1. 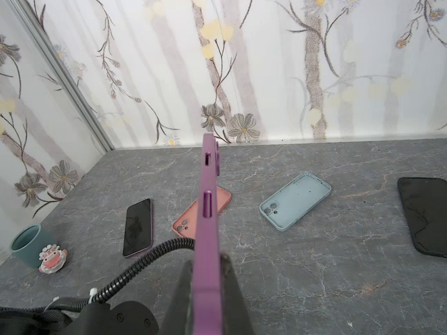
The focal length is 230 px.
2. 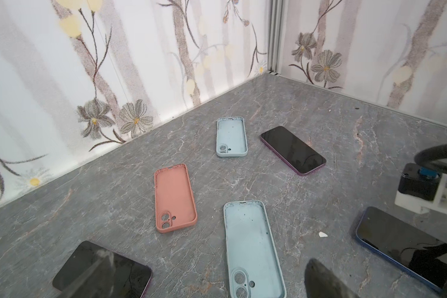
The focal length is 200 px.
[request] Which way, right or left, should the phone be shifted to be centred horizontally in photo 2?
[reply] left
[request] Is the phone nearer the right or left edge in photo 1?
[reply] right
